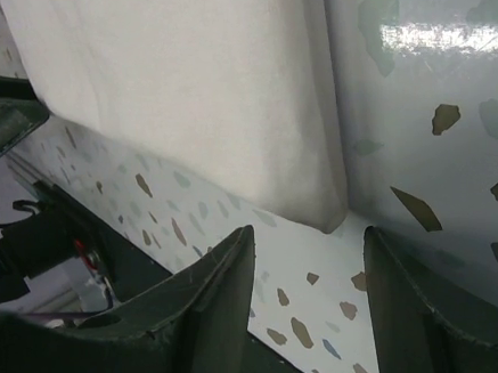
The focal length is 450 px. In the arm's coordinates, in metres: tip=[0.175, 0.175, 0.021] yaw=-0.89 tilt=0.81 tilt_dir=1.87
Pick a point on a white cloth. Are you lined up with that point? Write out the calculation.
White cloth: pixel (169, 26)
Where the gripper would land if lowered vertically: (316, 230)
Error right in the image ≈ -0.053 m
Error up in the image ≈ 0.060 m
Image right, in the arm's axes = (cos(yaw), sin(yaw)) = (cos(-0.89), sin(-0.89)) = (0.629, -0.777)
Image up, in the arm's axes = (-sin(yaw), cos(yaw)) = (0.777, 0.629)
Move = error right × image right + error up × image up = -0.053 × (0.629, -0.777) + 0.060 × (0.777, 0.629) = (0.013, 0.079) m
Target = tip + move = (0.175, 0.175) + (0.013, 0.079) = (0.188, 0.254) m
Distance to move = √(0.013² + 0.079²) = 0.080 m
Lined up (within 0.02 m)? 0.080 ≥ 0.02, so no
